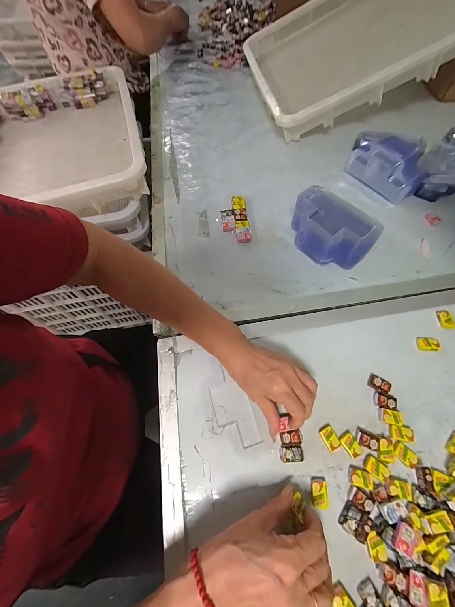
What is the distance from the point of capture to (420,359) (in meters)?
0.351

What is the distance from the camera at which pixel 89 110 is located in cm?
62.3

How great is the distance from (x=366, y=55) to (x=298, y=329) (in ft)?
3.149

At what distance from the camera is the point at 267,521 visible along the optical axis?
0.241m

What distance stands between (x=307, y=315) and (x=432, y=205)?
1.226 ft

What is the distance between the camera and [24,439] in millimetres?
189

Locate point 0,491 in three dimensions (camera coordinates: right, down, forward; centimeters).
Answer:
(-15.5, 12.8, 16.7)

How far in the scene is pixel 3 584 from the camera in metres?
0.165

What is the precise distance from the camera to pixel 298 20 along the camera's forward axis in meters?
0.692

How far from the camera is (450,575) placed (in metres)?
0.247

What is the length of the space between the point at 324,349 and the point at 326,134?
1.839 ft

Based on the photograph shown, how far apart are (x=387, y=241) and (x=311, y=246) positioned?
16.6cm

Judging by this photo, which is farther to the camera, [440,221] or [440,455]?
[440,221]

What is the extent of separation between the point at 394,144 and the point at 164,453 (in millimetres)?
645

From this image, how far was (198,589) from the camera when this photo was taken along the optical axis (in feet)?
0.658

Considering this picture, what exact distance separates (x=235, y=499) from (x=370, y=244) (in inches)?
15.48

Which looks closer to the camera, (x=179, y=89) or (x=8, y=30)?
(x=179, y=89)

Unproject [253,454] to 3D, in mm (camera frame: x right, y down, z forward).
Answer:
(33, 192, 308)

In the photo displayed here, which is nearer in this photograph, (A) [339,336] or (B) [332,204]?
(A) [339,336]

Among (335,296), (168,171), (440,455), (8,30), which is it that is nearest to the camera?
(440,455)

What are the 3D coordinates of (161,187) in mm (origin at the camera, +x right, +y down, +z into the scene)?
(-144, -254, 535)

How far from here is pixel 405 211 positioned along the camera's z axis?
0.480 meters

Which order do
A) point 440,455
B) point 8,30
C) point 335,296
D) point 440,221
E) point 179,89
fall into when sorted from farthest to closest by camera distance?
point 8,30
point 179,89
point 440,221
point 335,296
point 440,455
